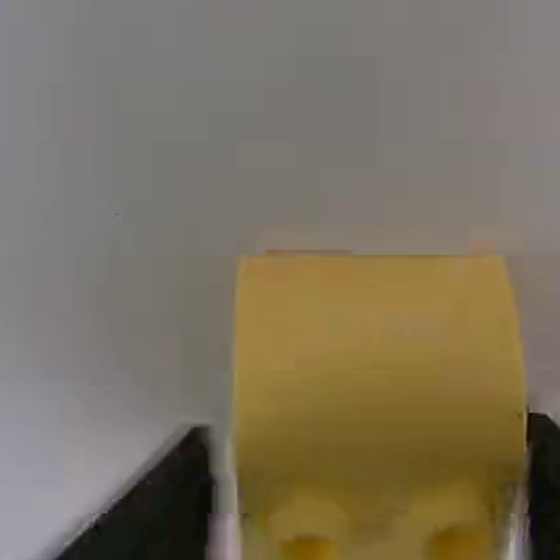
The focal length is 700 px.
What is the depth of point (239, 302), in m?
0.081
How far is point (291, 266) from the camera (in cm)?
8.6
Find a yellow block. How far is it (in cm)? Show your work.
Position in the image: (381, 359)
Opposite edges: (232, 440), (526, 440)
Apparent size = 526 - 232 = 294 px
Actual size ≈ 3.2 cm
Distance = focal length * actual size / apparent size = 700 * 3.2 / 294 = 7.6 cm
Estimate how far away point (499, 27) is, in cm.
7.2
